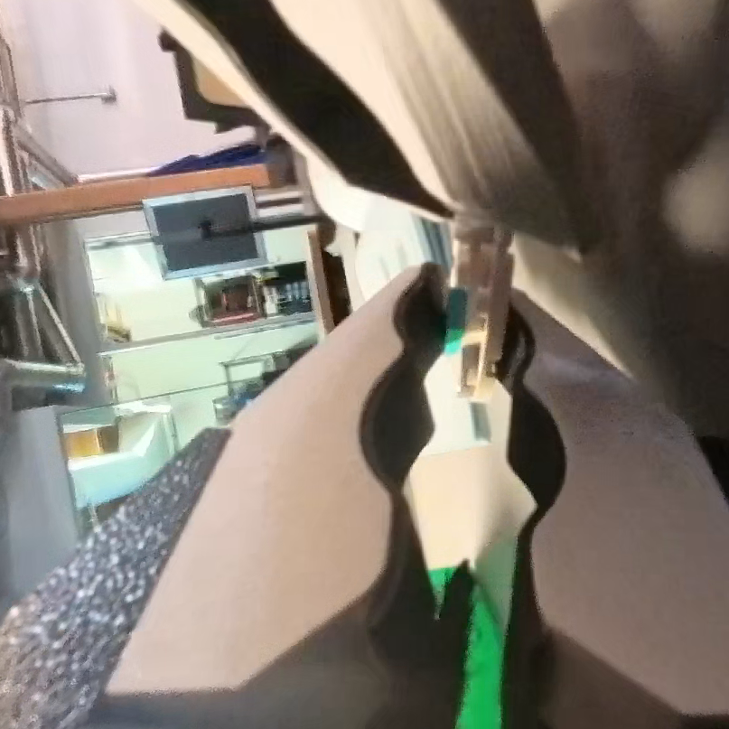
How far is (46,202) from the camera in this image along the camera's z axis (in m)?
5.184

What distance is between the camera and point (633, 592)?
0.071 m

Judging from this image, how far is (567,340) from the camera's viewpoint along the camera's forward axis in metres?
0.112

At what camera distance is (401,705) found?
0.116m

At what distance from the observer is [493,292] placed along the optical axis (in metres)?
0.114

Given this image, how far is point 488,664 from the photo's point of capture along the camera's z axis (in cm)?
24.4
